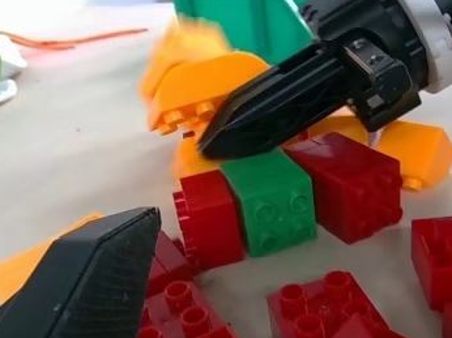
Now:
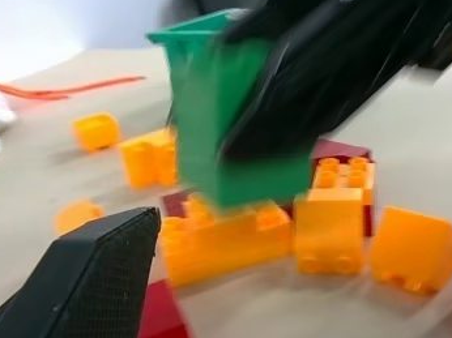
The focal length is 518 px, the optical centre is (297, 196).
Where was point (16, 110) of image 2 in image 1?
[26, 57]
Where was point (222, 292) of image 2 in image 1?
hidden
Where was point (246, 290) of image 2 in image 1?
hidden
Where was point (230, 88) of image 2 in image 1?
moved
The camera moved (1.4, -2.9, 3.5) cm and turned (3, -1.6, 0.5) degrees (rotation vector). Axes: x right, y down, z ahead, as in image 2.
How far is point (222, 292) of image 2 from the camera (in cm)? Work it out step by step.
In image 1: hidden, so can't triangulate
Depth ≈ 22.7 cm
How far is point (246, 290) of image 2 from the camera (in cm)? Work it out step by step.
In image 1: hidden, so can't triangulate
Depth ≈ 22.7 cm
